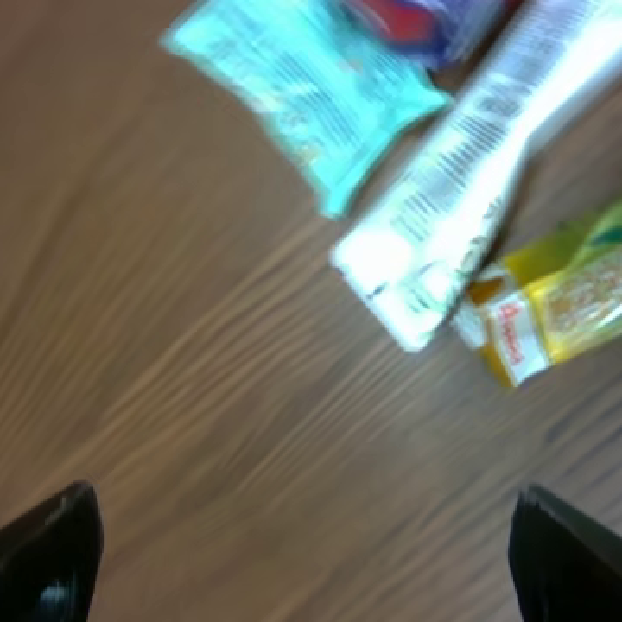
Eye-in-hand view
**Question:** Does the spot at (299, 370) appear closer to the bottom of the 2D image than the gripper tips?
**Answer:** No.

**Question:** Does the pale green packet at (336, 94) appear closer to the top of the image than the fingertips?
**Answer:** Yes.

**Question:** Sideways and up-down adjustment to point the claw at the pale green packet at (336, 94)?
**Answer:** 15 millimeters right, 53 millimeters up.

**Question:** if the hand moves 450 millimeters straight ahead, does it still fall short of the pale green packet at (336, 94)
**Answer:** No.

